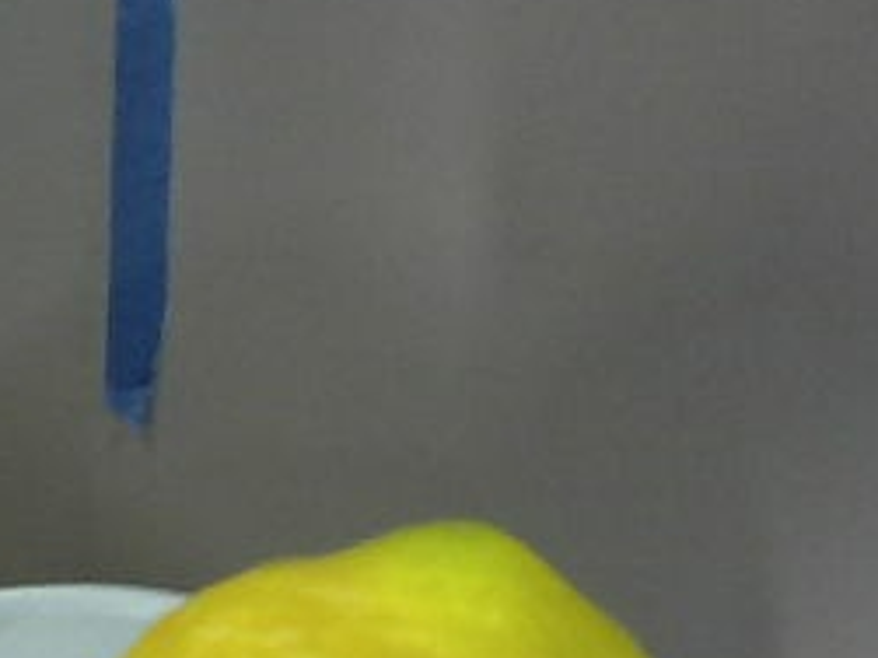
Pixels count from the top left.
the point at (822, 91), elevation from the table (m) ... 0.00
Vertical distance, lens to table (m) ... 0.27
